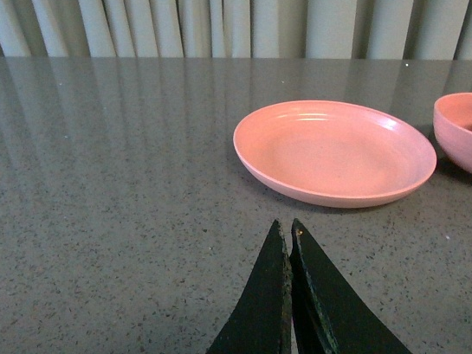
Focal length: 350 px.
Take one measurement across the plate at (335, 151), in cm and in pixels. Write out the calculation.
True size ≈ 18.0 cm
Edges: (233, 137), (433, 171)
Size in pixels = √((433 - 233)² + (171 - 137)²) = 203 px
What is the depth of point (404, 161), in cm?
34.0
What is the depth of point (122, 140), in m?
0.40
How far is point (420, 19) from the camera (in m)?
0.70
